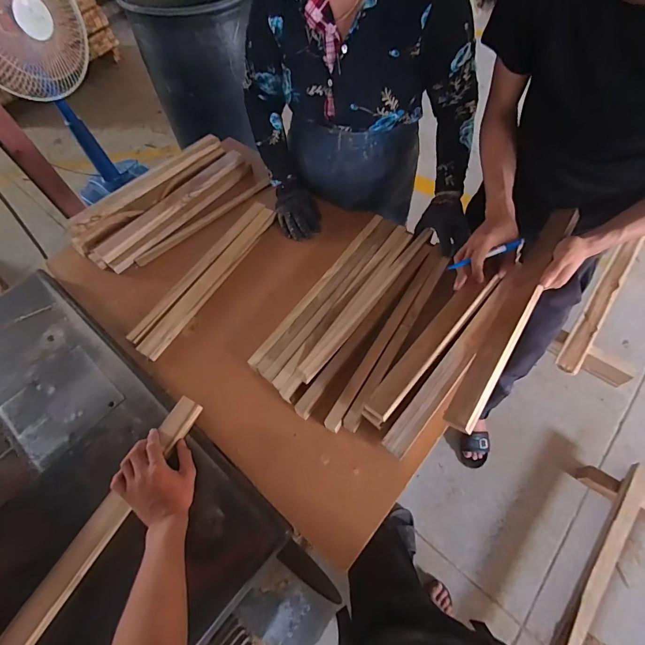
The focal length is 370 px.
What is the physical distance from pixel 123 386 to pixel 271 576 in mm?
466

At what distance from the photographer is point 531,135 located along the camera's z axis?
65.9 centimetres

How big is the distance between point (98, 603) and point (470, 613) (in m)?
1.11

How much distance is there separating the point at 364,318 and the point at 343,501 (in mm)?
346

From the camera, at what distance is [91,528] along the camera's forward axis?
58.9 cm

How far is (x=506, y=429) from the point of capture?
55.29 inches

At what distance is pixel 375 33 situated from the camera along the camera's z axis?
27.17 inches

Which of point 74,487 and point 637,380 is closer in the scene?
point 74,487

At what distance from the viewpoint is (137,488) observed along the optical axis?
58.3 centimetres

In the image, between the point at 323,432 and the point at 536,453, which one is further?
the point at 536,453

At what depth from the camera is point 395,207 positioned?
40.45 inches

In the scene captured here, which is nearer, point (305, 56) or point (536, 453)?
point (305, 56)

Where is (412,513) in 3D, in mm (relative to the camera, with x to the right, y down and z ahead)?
(313, 667, 1281)

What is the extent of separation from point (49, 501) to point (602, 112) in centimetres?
109.7

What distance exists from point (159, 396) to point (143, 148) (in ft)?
7.63

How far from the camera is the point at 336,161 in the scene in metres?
0.86

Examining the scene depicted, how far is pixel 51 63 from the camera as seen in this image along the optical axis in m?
1.25

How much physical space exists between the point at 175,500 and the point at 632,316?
192.0cm

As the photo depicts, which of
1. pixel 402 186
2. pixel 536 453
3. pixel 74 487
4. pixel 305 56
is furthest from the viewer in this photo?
pixel 536 453

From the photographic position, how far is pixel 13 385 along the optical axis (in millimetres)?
742

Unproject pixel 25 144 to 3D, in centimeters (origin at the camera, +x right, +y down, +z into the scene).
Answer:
(-100.0, -59.9, 123.8)

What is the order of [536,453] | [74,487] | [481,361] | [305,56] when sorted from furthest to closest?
[536,453] > [305,56] > [74,487] > [481,361]

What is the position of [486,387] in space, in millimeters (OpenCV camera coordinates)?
(250, 99, 561)
